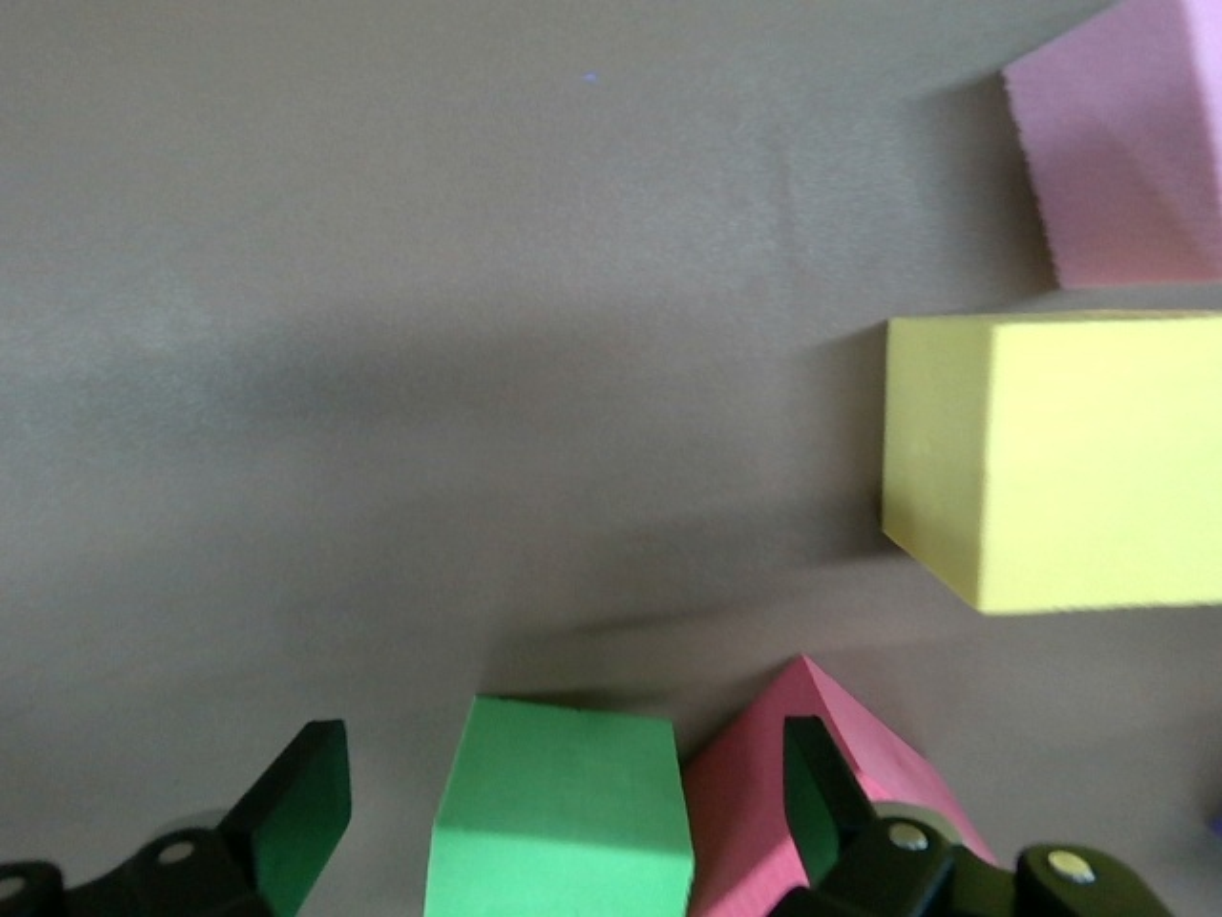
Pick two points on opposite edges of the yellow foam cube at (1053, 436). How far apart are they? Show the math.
Real size ≈ 6.3 cm
Endpoints: (1053, 314), (1053, 608)
Size in the image = 608 - 314 = 294 px
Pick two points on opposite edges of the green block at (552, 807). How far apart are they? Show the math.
Real size ≈ 6.1 cm
Endpoints: (442, 807), (684, 807)
Size in the image = 684 - 442 = 242 px
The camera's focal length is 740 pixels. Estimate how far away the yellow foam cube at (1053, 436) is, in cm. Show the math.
Distance from the camera = focal length × real size / size in the image = 740 × 6.3 / 294 = 15.9 cm
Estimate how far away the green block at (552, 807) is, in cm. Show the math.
Distance from the camera = focal length × real size / size in the image = 740 × 6.1 / 242 = 18.7 cm
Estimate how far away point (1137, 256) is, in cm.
16.9
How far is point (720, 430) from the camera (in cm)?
20.6
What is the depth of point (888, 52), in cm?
18.5
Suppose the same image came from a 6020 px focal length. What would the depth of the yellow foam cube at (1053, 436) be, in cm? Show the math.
Distance from the camera = focal length × real size / size in the image = 6020 × 6.3 / 294 = 129.0 cm
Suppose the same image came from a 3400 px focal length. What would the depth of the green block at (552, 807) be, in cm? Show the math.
Distance from the camera = focal length × real size / size in the image = 3400 × 6.1 / 242 = 85.7 cm
